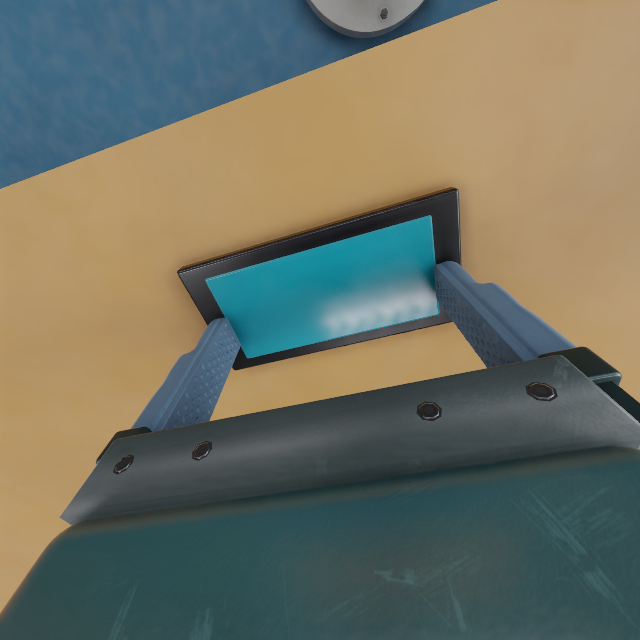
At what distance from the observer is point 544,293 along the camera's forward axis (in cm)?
15.6

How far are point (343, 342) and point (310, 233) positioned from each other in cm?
6.5

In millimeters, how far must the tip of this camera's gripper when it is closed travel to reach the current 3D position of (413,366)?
74

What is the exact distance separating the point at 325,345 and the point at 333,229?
67 mm

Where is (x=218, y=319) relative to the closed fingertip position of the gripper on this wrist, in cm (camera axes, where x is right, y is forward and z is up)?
(-6.0, 0.1, -0.6)

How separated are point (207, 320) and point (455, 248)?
13.4 cm

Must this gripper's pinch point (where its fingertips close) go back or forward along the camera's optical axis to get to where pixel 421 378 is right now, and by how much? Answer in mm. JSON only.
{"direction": "forward", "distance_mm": 37}

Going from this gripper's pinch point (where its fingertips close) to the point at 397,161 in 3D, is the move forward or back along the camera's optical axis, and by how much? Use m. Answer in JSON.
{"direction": "back", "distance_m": 0.029}

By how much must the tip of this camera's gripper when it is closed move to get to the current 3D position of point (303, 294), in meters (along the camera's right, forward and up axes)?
(-0.014, -0.004, 0.007)

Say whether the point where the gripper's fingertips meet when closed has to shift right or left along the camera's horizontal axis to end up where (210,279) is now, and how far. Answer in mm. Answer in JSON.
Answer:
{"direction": "left", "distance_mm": 61}

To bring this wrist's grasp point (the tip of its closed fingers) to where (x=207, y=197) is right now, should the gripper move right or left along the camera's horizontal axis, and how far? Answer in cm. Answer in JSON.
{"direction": "left", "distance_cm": 5.7}

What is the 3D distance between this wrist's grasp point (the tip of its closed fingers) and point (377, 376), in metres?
0.066

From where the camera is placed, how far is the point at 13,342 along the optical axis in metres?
0.178

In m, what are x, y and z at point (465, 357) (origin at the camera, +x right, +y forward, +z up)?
(0.092, 0.180, -0.024)

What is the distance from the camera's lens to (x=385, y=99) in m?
0.112

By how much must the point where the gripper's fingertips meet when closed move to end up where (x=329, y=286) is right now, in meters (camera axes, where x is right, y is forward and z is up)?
(0.000, -0.007, 0.011)

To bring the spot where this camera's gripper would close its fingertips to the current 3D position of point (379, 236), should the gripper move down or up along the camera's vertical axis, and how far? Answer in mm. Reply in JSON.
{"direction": "up", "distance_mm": 33}

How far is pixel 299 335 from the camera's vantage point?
6.38 inches

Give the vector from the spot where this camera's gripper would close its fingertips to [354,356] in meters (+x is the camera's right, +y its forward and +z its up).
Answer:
(0.017, 0.028, -0.030)

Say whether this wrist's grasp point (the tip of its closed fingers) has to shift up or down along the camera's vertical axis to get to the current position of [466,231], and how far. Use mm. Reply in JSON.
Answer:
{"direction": "up", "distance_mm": 37}
